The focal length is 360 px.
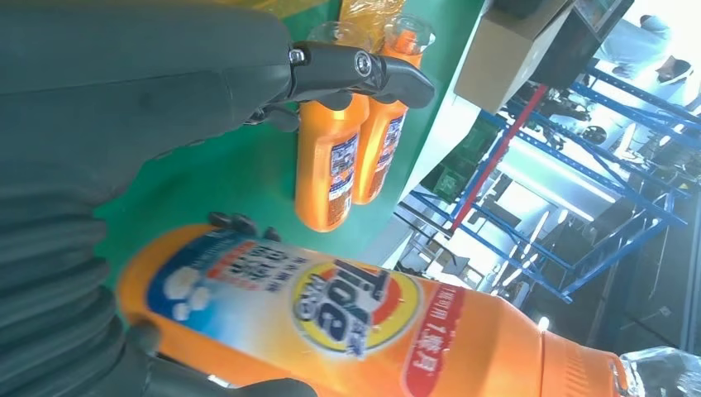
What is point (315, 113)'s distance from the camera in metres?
0.37
